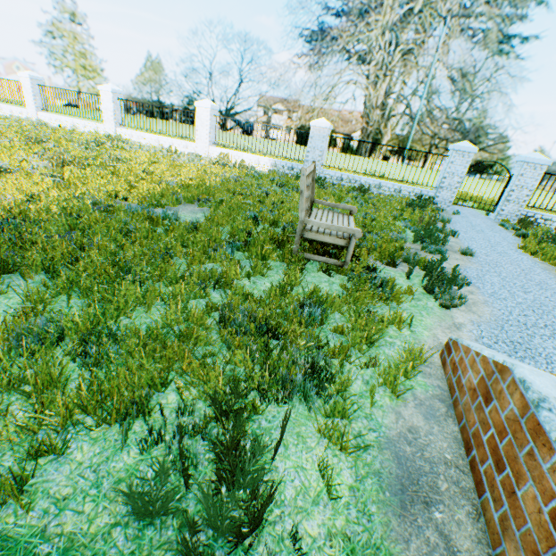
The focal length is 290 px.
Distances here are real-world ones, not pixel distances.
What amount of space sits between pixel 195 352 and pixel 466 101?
227 ft

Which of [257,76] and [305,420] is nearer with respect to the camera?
[305,420]

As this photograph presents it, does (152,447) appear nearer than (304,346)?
Yes

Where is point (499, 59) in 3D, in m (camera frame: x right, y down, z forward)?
(36.90, -36.49, 48.09)

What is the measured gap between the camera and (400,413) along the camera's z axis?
7.45ft

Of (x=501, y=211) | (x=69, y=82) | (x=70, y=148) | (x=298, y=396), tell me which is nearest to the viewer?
(x=298, y=396)

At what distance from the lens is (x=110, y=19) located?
45.3 m

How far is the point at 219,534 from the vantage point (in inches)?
55.7

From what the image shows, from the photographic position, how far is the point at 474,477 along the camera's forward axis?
1.86 m

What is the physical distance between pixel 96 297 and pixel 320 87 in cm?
6574

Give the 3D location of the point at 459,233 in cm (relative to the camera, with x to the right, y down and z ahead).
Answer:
(488, -120, 776)

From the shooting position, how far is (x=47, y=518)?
1.37 metres

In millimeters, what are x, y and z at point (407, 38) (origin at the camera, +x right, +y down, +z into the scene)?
(22497, -41674, 50066)

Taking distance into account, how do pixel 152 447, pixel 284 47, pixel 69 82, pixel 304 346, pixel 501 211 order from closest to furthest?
pixel 152 447
pixel 304 346
pixel 501 211
pixel 69 82
pixel 284 47

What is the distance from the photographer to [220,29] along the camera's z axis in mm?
50026

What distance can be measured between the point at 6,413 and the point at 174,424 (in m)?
1.00

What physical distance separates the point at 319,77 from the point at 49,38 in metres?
44.5

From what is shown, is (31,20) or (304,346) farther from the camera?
(31,20)

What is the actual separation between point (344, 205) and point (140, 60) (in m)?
62.0

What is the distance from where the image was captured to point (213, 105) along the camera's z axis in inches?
522

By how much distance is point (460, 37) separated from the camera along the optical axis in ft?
159

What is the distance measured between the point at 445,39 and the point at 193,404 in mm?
69049

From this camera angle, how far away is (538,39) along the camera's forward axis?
45.0m
